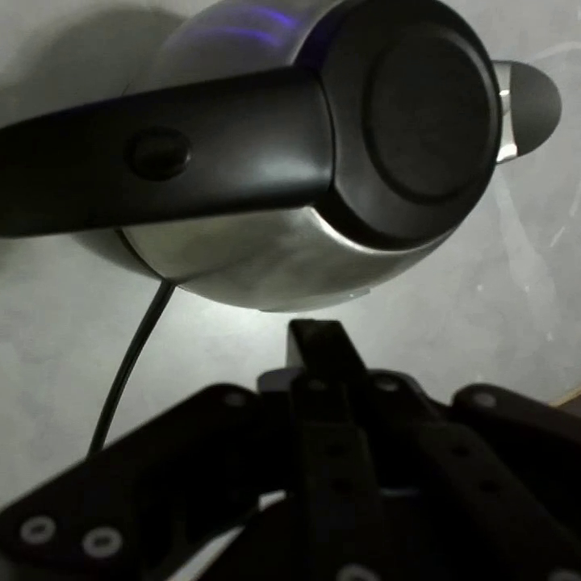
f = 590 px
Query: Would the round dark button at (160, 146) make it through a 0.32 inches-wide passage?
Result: no
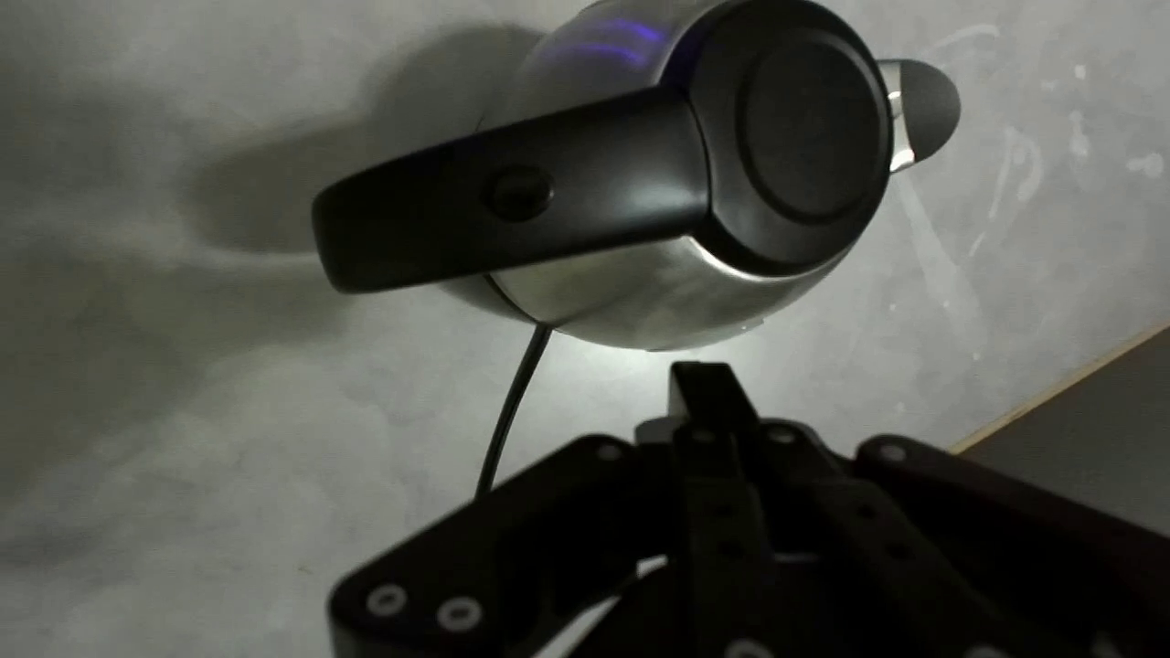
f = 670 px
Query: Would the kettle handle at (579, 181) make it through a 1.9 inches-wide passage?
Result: yes
